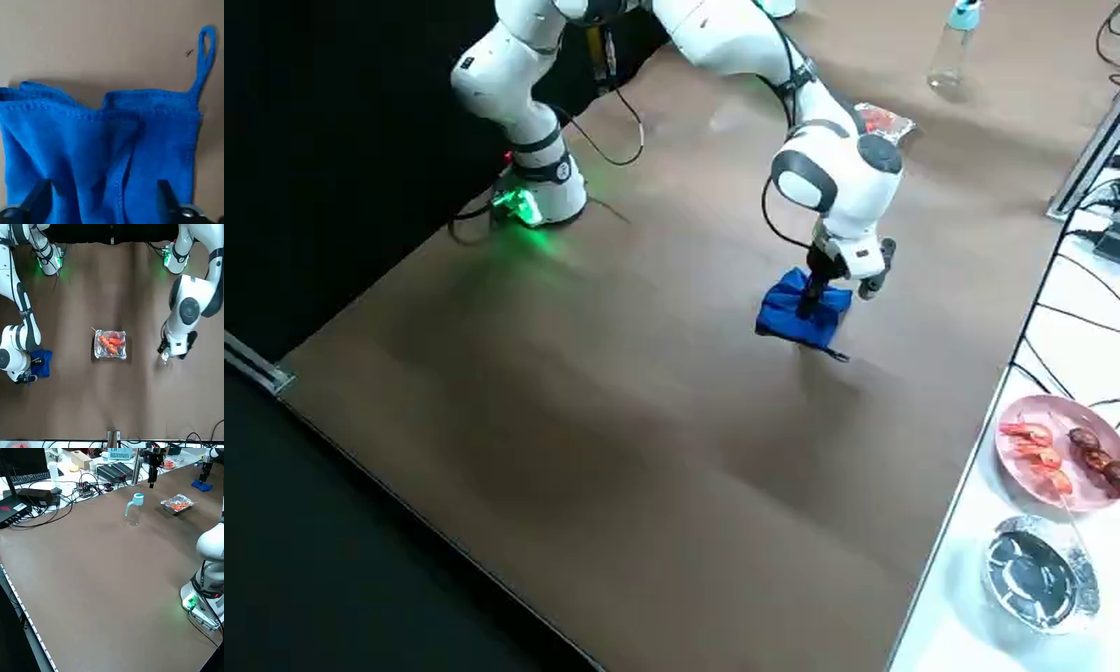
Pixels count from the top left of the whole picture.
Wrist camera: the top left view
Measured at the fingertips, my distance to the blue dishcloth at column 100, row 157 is 2.3 centimeters.
